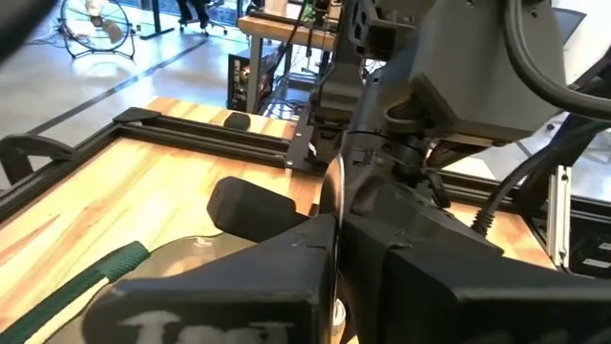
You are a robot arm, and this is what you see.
Operator: If I'm looking through this camera, how far away is the spot at pixel column 261, row 100?
A: 1.483 m
B: 3.076 m
C: 4.430 m
D: 2.136 m
Robot: D
Operator: Camera-wise, the spot at pixel column 452, row 21 or the spot at pixel column 137, row 258, which is closer?
A: the spot at pixel column 137, row 258
B: the spot at pixel column 452, row 21
Robot: B
Operator: Between the spot at pixel column 284, row 183 and the spot at pixel column 185, row 77, which is further from where the shot was taken?
A: the spot at pixel column 284, row 183
B: the spot at pixel column 185, row 77
Robot: B
Operator: Taking 6.5 m as the threshold, is the spot at pixel column 98, row 33 beyond it from the camera?
A: Yes
B: No
Robot: B
Operator: What's the camera depth reading for the spot at pixel column 355, row 65?
A: 0.442 m
B: 0.942 m
C: 4.276 m
D: 2.007 m
Robot: A
